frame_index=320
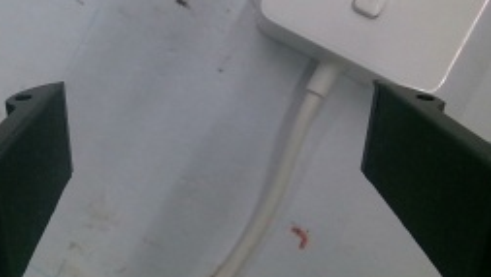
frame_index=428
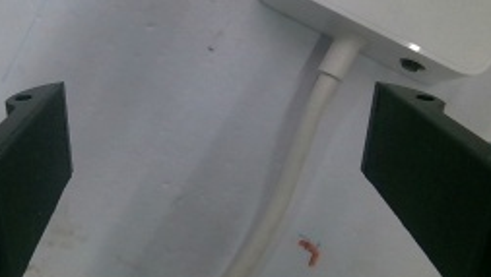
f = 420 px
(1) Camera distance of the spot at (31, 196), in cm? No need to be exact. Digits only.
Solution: 8
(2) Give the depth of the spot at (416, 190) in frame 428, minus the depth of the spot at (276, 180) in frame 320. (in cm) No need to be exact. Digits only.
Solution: -12
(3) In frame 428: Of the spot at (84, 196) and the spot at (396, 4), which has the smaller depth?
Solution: spot at (396, 4)
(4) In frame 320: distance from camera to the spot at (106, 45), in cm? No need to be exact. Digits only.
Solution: 22
